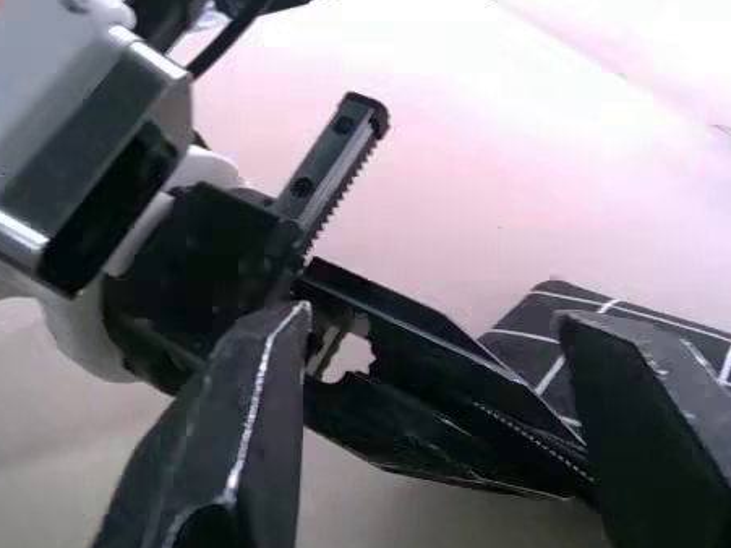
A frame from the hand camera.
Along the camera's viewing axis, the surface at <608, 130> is 30.3cm out.
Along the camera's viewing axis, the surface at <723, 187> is 25.4cm out.
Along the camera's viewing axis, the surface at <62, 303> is 13.4cm out.
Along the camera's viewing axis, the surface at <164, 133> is 12.5cm out.
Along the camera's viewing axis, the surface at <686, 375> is 7.3cm out.
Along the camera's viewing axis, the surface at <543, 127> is 31.5cm out.
